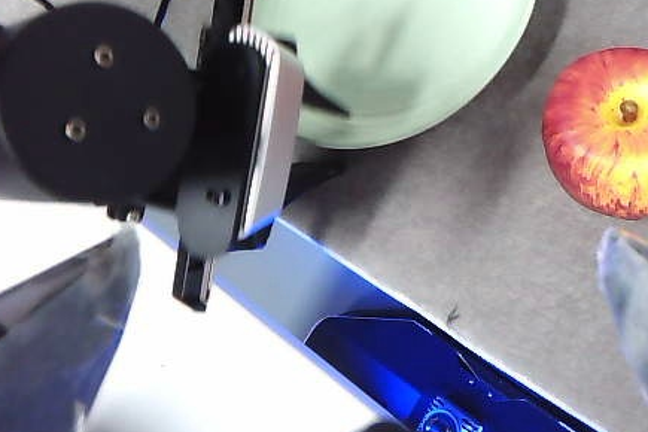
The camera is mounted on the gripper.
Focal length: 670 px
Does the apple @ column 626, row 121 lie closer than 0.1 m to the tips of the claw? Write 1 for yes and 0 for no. 0
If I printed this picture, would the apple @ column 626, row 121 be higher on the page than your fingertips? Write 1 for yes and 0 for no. 1
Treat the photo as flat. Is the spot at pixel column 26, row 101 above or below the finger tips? above
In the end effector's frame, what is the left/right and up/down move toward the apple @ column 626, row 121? right by 0.105 m / down by 0.030 m
